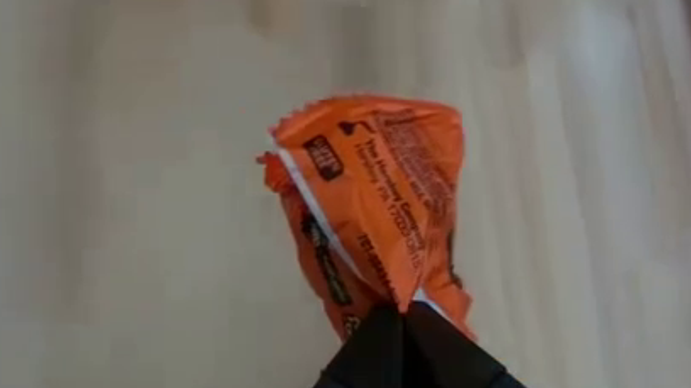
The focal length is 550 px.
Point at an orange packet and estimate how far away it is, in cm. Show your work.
Pixel: (363, 163)
Endpoints: (287, 221), (455, 214)
Size in pixels = √((455 − 287)² + (221 − 214)²) = 168 px
True size ≈ 3.4 cm
Depth = focal length × true size ÷ size in pixels = 550 × 3.4 ÷ 168 = 11.1 cm
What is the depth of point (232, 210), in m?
0.248
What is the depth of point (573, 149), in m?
0.315
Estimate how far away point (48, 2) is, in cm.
24.6
